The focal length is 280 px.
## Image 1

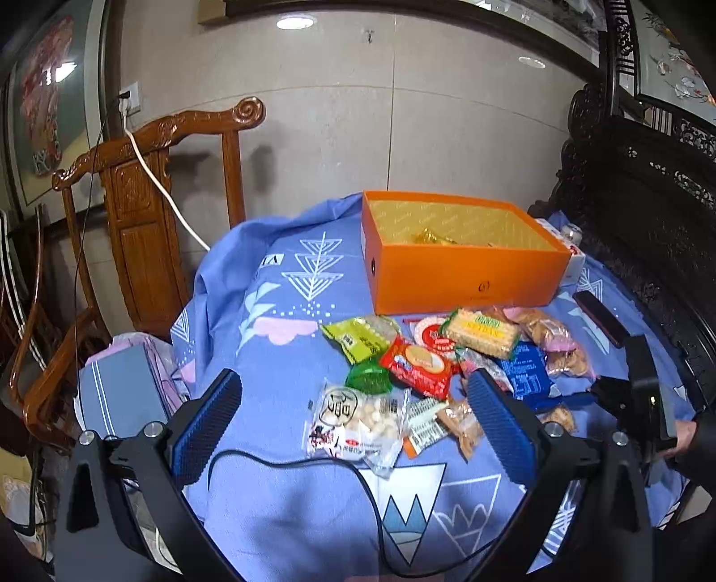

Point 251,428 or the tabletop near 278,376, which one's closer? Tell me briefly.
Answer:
That's point 251,428.
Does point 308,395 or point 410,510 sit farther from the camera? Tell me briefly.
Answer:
It would be point 308,395.
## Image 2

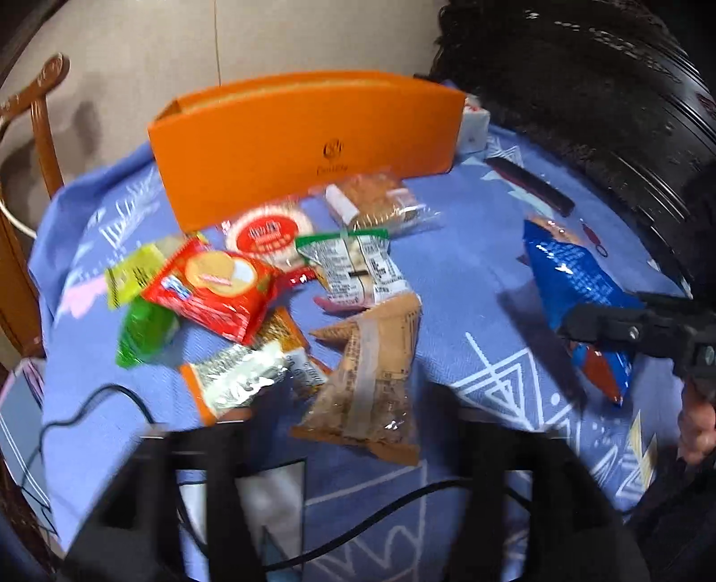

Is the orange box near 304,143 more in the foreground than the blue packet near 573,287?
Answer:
No
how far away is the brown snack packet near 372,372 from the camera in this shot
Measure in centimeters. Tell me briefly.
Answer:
Approximately 12.8 centimetres.
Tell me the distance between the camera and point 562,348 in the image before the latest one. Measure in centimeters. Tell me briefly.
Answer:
Close to 27.3 centimetres.
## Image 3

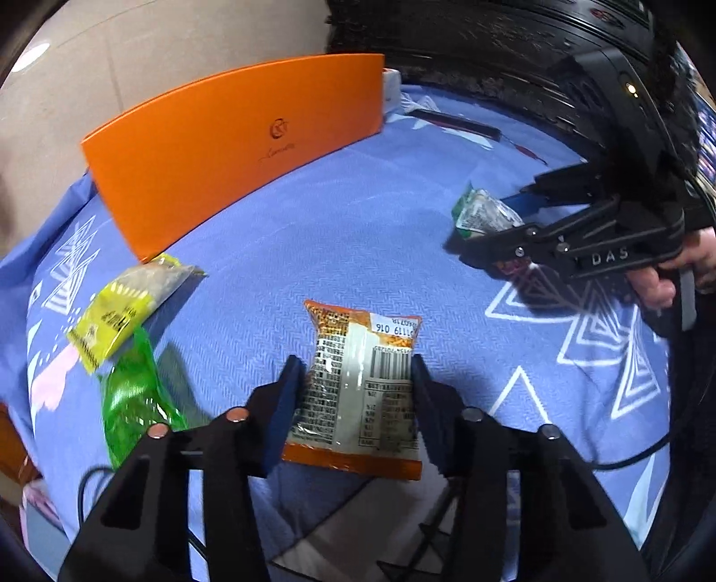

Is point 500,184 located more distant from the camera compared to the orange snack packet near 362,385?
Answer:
Yes
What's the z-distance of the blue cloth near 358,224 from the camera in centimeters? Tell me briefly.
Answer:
About 20.6 centimetres from the camera.
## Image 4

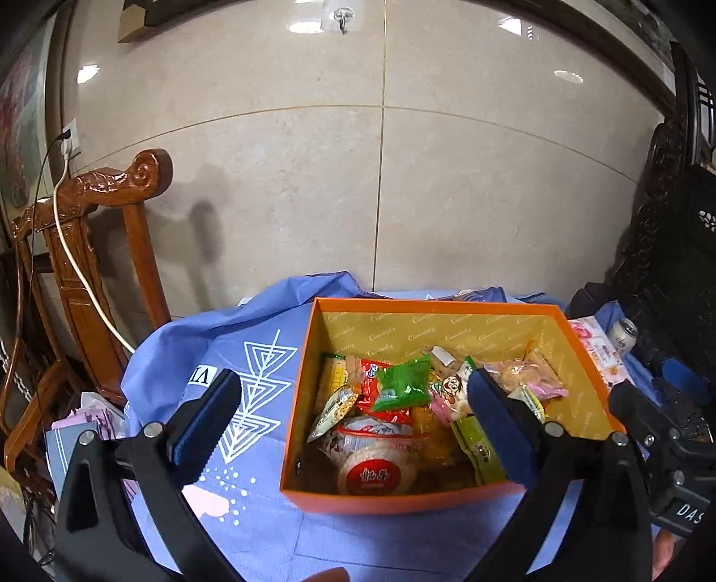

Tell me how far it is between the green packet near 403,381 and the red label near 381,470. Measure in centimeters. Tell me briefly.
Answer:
My estimate is 8.6 centimetres.
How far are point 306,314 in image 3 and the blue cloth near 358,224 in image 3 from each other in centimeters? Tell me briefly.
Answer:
My estimate is 8.9 centimetres.
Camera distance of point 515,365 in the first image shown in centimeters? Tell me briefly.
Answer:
It's 27.8 centimetres away.
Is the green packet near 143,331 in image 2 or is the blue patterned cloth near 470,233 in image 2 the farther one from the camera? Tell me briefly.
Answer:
It's the blue patterned cloth.
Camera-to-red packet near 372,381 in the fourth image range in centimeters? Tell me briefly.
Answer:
Roughly 28.5 centimetres.
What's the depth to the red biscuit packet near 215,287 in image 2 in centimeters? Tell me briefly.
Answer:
Maybe 14.1 centimetres.
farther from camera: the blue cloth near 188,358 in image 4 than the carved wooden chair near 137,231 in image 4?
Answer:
Yes
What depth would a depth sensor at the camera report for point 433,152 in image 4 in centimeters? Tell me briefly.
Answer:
Close to 33.3 centimetres.
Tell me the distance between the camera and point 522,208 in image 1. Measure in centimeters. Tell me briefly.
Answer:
About 65.3 centimetres.
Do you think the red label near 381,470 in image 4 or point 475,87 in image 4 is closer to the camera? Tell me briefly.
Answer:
The red label near 381,470 in image 4.
